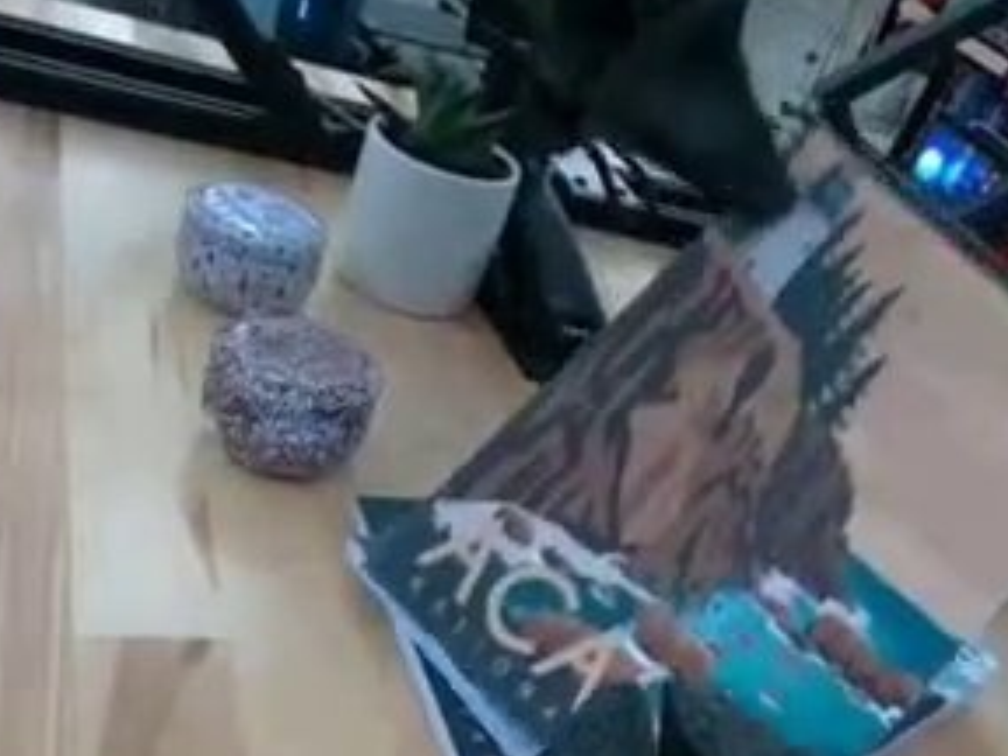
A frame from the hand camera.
i wonder if the small glittery jar near (295, 379) is wider than 3 cm
Answer:
Yep
